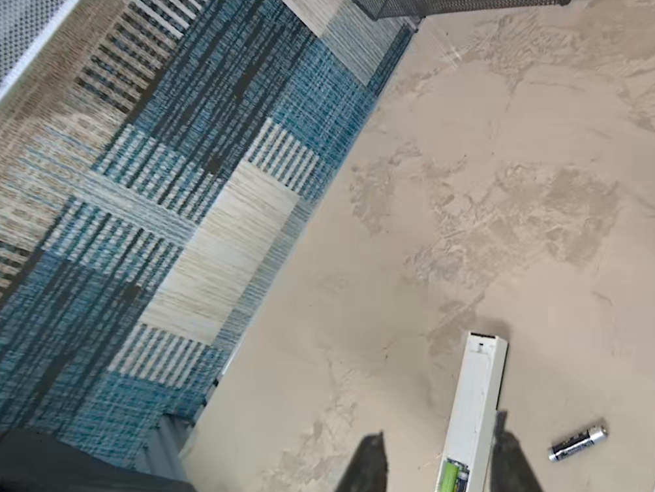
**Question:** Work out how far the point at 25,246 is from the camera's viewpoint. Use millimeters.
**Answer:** 618

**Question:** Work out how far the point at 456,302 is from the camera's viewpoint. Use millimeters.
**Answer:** 414

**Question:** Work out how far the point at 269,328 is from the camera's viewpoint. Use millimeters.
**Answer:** 636

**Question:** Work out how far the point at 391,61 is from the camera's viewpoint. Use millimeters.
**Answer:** 762

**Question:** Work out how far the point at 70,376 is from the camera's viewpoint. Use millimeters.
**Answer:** 682

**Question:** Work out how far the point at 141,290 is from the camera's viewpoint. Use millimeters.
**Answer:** 691

